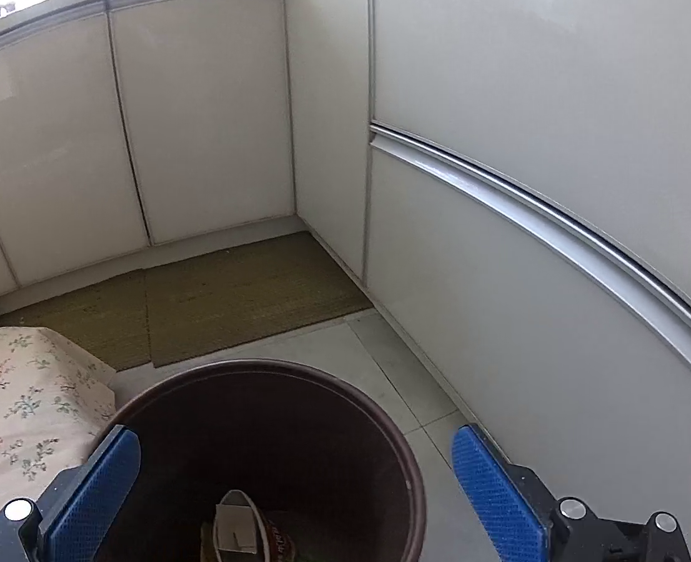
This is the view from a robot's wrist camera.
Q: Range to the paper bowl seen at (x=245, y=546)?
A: Approx. 314mm
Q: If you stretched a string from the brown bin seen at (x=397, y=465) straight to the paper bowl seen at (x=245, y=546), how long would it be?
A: Approx. 201mm
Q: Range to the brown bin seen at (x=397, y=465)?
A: Approx. 256mm
